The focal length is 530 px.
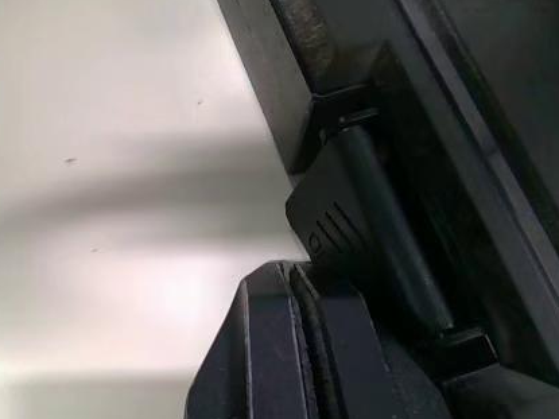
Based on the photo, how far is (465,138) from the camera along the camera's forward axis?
80 millimetres

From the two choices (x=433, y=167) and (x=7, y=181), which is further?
(x=7, y=181)

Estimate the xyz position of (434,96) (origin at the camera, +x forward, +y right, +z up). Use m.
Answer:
(0.082, 0.022, 0.016)

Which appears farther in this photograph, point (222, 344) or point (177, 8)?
point (177, 8)

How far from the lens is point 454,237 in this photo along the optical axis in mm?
79

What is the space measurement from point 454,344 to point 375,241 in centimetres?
1.8

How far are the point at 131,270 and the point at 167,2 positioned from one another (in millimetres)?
78

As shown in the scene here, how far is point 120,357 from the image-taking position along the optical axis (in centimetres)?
10.4

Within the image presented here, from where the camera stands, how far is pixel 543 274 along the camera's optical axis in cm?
7.2

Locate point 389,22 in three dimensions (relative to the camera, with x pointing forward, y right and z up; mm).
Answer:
(88, 17, 29)

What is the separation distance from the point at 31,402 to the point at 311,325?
0.064 m

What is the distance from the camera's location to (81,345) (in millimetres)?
105

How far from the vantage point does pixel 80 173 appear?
12.0cm

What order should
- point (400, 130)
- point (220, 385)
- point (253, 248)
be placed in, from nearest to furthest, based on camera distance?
1. point (220, 385)
2. point (400, 130)
3. point (253, 248)

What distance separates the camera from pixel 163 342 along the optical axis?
0.105 m

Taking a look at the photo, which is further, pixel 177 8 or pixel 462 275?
pixel 177 8

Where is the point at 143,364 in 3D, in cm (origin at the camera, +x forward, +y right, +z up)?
(10.4, -2.7, -3.1)

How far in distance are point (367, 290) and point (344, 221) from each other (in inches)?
0.47

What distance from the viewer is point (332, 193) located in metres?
0.092

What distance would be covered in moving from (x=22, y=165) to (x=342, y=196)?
0.079 meters

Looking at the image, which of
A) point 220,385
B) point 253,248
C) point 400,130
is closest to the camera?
point 220,385

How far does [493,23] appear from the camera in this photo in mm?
90

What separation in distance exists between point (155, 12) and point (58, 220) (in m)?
0.065
